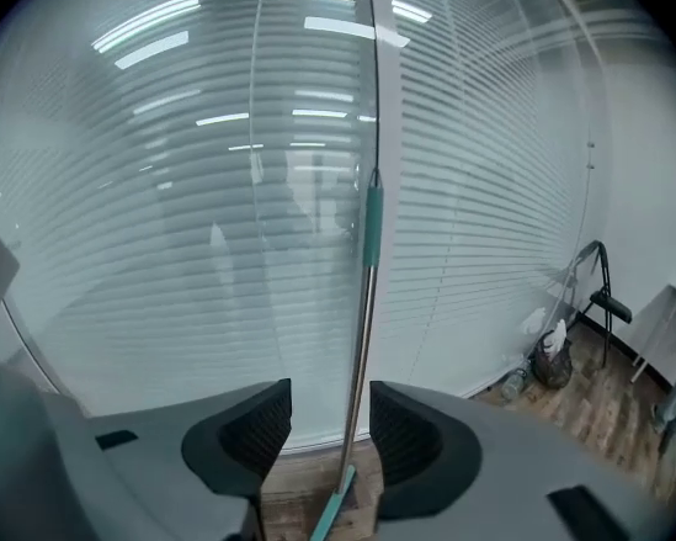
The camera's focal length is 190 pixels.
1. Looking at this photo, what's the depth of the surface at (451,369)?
It's about 53.3cm away.
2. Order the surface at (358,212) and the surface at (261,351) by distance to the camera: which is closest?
The surface at (358,212) is closest.
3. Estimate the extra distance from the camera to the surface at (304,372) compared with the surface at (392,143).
15.3cm more distance.
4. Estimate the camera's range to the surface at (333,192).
I'd say 26.0cm.
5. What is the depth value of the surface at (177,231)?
22.0cm from the camera.
